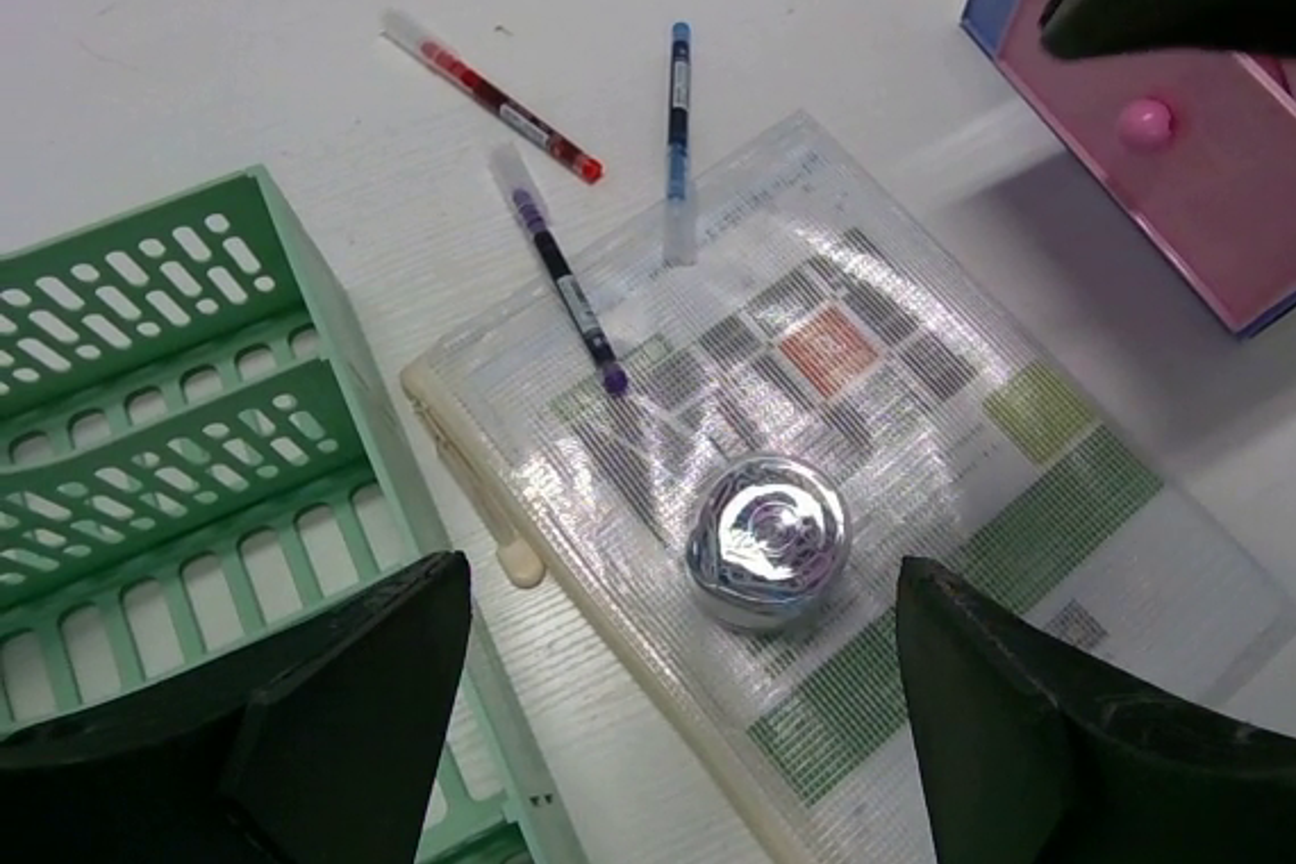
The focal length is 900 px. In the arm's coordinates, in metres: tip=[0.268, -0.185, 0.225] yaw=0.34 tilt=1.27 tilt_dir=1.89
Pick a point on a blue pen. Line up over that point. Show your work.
Blue pen: pixel (678, 242)
Where the gripper would land: (650, 722)
Gap right in the image ≈ 0.005 m
Gap up in the image ≈ 0.216 m
Image right, in the arm's axes = (cos(yaw), sin(yaw)) = (cos(0.34), sin(0.34)) = (0.943, 0.333)
Image up, in the arm's axes = (-sin(yaw), cos(yaw)) = (-0.333, 0.943)
Move = gap right × image right + gap up × image up = 0.005 × (0.943, 0.333) + 0.216 × (-0.333, 0.943) = (-0.067, 0.205) m
Goal = tip + move = (0.268, -0.185) + (-0.067, 0.205) = (0.201, 0.020) m
Distance to move = √((-0.067)² + 0.205²) = 0.216 m
Lined up before the move (within 0.02 m)? 0.216 ≥ 0.02, so no
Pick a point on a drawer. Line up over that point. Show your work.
Drawer: pixel (1251, 196)
Where the gripper would land: (650, 722)
Gap right in the image ≈ 0.204 m
Gap up in the image ≈ 0.171 m
Image right, in the arm's axes = (cos(yaw), sin(yaw)) = (cos(0.34), sin(0.34)) = (0.943, 0.333)
Image up, in the arm's axes = (-sin(yaw), cos(yaw)) = (-0.333, 0.943)
Move = gap right × image right + gap up × image up = 0.204 × (0.943, 0.333) + 0.171 × (-0.333, 0.943) = (0.135, 0.229) m
Goal = tip + move = (0.268, -0.185) + (0.135, 0.229) = (0.403, 0.044) m
Distance to move = √(0.135² + 0.229²) = 0.266 m
Lined up before the move (within 0.02 m)? 0.266 ≥ 0.02, so no
